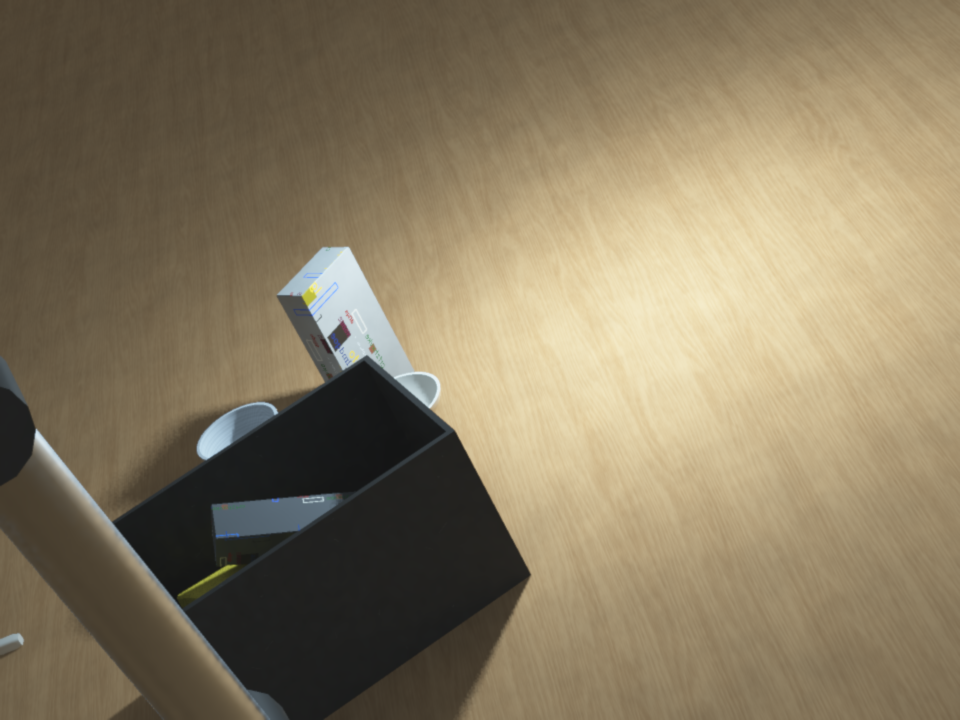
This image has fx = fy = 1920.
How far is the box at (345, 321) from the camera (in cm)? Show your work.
Real size ≈ 9.2 cm
Endpoints: (304, 343), (378, 304)
Size in the image = sqrt((378 - 304)^2 + (343 - 304)^2) = 84 px
Depth = focal length * real size / size in the image = 1920 * 9.2 / 84 = 210.3 cm
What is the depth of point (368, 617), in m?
1.651
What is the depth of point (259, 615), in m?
1.604
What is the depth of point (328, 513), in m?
1.603
